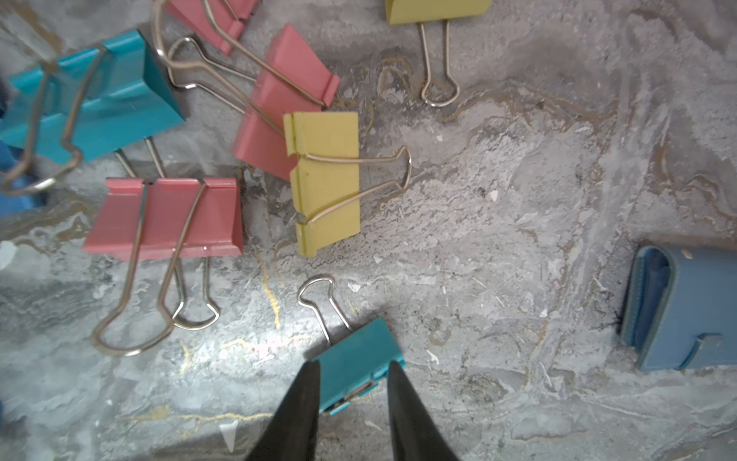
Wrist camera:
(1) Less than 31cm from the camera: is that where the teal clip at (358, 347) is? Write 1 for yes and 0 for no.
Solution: 1
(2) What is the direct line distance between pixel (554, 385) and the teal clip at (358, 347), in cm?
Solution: 15.7
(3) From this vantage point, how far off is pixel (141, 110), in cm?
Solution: 10.0
